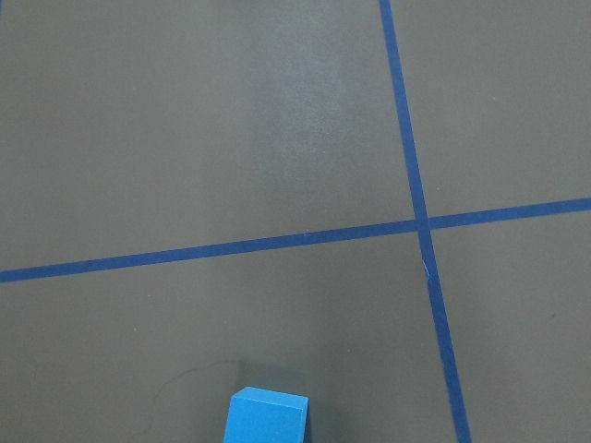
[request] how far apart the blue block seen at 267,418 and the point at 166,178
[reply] Straight line: 8.0 inches.
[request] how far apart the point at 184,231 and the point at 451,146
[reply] Straight line: 8.8 inches.
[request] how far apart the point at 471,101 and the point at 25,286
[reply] Straight line: 15.2 inches.
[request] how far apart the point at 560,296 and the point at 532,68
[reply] Straight line: 7.5 inches.
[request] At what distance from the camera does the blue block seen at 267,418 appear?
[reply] I'd estimate 9.5 inches.
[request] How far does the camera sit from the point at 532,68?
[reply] Close to 14.0 inches.
